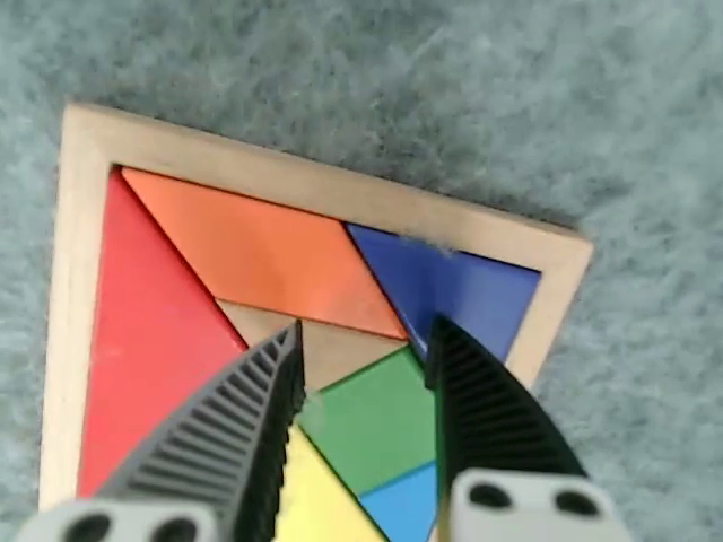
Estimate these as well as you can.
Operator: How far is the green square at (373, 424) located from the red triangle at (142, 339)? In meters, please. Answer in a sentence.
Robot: The red triangle at (142, 339) lies at a distance from the green square at (373, 424) of about 0.062 meters.
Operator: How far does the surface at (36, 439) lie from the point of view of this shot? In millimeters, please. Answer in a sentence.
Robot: The z-distance from the camera to the surface at (36, 439) is 147 millimeters.
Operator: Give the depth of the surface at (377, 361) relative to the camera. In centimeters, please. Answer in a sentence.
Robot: The surface at (377, 361) sits 13.0 centimeters from the camera.
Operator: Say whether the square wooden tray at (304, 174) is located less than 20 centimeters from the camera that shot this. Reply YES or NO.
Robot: YES.
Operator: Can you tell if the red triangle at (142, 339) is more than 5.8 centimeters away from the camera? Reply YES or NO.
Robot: YES.
